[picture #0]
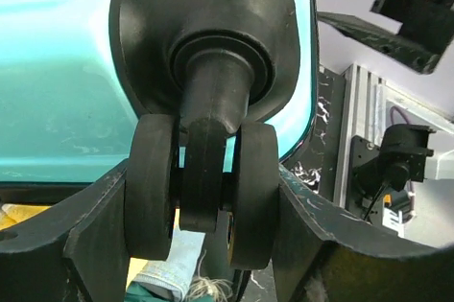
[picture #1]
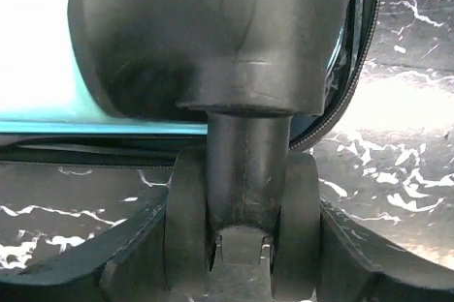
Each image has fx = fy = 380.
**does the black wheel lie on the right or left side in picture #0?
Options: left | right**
left

